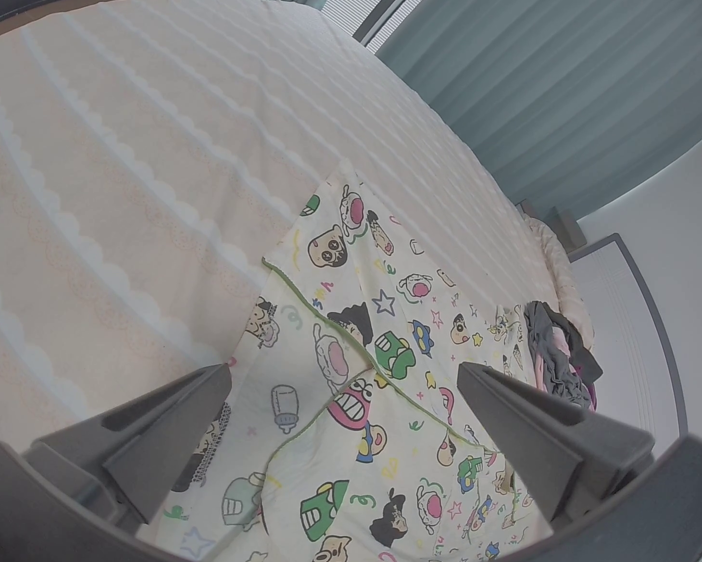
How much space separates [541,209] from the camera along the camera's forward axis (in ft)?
4.785

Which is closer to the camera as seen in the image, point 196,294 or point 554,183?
point 196,294

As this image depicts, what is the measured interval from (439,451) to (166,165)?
15.33 inches

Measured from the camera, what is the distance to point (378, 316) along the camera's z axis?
10.13 inches

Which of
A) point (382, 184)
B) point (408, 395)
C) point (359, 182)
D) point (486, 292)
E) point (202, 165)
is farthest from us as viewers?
point (486, 292)

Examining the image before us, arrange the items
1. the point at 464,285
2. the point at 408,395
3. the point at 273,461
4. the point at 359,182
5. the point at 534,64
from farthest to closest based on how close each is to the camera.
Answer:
the point at 534,64 > the point at 464,285 > the point at 359,182 > the point at 408,395 > the point at 273,461

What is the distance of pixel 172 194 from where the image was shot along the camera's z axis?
0.169 m

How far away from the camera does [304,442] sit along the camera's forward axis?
170mm

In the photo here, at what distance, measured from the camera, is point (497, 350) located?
389 mm

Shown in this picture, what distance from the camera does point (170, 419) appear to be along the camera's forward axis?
58mm

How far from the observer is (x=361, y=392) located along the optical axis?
0.702 ft

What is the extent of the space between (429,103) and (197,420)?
1530 mm

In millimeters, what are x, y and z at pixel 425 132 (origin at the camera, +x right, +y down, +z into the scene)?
(233, -446, 658)

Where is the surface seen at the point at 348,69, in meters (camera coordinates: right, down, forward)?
(-0.002, -0.562, 0.522)

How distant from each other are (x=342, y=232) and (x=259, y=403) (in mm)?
181

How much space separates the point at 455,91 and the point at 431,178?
991mm

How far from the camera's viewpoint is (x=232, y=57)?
0.272m

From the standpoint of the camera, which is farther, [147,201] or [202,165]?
[202,165]

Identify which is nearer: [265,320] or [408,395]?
[265,320]

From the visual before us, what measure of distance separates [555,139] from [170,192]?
1.726 metres

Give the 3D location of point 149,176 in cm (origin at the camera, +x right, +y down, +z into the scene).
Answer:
(-17.0, -8.3, 16.0)

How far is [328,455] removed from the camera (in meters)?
0.175

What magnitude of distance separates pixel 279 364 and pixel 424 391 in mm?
158
